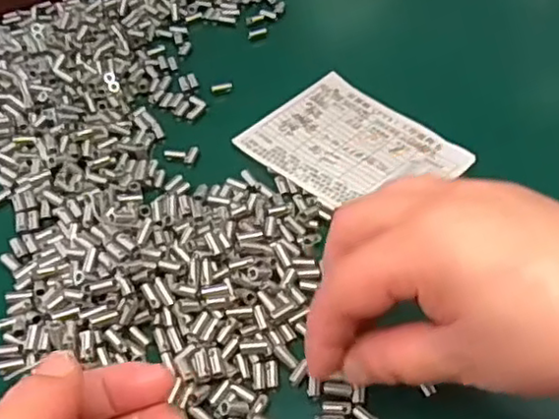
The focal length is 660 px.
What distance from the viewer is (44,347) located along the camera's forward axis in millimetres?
297

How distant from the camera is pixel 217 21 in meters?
0.457

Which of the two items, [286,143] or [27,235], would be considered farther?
[286,143]

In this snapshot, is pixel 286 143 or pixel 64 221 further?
pixel 286 143

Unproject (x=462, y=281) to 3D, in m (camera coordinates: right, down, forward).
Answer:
(0.056, 0.022, 0.200)

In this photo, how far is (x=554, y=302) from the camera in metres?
0.190

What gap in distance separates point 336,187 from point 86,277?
13.4 centimetres

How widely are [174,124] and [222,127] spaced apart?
0.029m

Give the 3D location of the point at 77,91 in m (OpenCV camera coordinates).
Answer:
(-0.119, -0.069, 0.395)

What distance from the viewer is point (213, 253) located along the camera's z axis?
1.043 ft

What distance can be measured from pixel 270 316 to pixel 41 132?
0.175 meters

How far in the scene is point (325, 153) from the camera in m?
0.374

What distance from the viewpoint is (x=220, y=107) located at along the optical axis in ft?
1.325

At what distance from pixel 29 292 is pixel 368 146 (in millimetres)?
196

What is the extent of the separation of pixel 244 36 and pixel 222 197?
148mm

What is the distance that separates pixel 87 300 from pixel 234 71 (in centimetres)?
18.9

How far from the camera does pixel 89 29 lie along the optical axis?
429 millimetres

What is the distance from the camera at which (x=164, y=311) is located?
0.308 m

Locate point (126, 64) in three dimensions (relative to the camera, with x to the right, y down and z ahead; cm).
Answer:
(-9.6, -9.1, 42.1)

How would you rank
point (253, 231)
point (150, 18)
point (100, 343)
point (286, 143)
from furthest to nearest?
point (150, 18), point (286, 143), point (253, 231), point (100, 343)

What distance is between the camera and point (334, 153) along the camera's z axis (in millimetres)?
374

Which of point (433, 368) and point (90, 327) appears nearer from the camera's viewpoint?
point (433, 368)

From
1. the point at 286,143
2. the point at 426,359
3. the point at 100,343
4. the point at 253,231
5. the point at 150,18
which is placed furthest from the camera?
the point at 150,18
